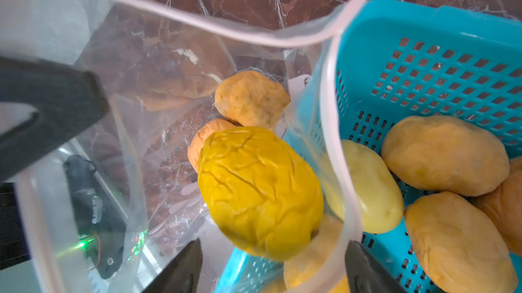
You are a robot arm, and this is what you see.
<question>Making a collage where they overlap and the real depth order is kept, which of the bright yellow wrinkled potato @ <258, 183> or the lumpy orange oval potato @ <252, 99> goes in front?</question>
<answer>the bright yellow wrinkled potato</answer>
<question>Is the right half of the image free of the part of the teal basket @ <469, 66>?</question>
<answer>no</answer>
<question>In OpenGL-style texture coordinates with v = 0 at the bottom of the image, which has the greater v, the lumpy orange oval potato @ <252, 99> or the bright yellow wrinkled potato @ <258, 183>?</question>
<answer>the lumpy orange oval potato</answer>
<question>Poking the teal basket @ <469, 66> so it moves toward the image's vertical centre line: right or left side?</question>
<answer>right</answer>
